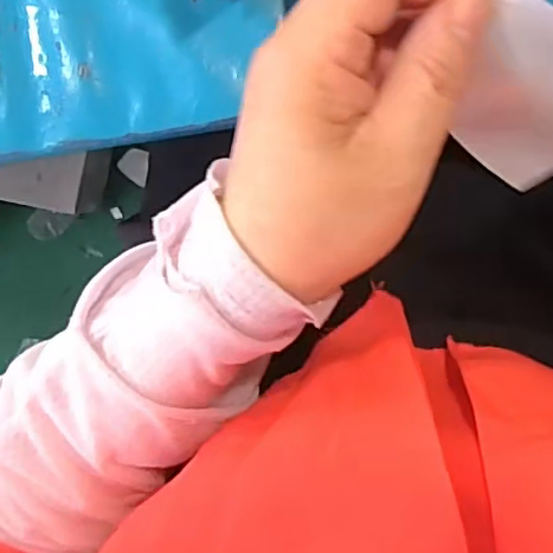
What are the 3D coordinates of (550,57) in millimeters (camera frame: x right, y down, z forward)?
(85, -68, 197)

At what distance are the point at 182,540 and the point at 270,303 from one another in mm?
66

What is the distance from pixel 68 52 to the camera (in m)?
0.322

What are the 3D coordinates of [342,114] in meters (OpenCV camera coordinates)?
(0.019, -0.047, 0.183)

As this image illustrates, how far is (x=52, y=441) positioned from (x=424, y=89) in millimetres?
177

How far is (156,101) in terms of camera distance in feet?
1.052

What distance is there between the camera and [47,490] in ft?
0.858

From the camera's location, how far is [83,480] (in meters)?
0.261

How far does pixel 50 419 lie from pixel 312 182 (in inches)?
5.19

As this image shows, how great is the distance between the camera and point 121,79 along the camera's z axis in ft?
1.050

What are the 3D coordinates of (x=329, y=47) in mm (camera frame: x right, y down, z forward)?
(15, -63, 175)

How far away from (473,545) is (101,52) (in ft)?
0.857

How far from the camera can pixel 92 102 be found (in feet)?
1.064

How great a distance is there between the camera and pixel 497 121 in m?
0.225

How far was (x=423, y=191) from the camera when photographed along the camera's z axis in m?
0.198

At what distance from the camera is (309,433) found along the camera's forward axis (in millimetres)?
221
